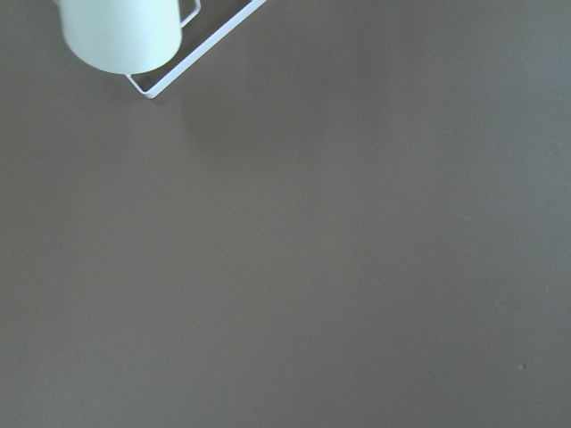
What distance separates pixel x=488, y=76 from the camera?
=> About 0.319 m.
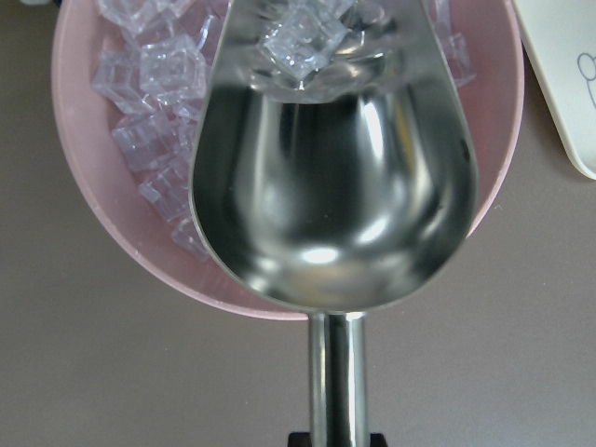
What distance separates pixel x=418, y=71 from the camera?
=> About 0.159 m.
